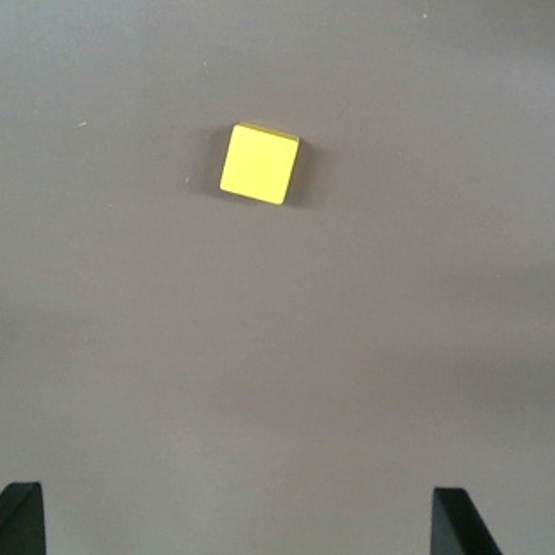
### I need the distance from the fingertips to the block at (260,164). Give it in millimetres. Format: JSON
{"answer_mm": 357}

